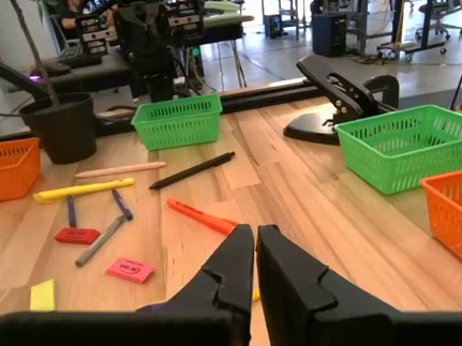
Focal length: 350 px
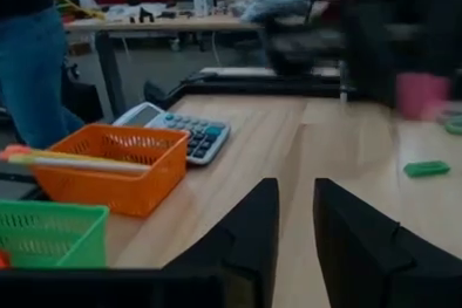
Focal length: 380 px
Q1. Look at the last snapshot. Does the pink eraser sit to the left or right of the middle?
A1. right

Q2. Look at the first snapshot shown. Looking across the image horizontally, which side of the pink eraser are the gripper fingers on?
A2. right

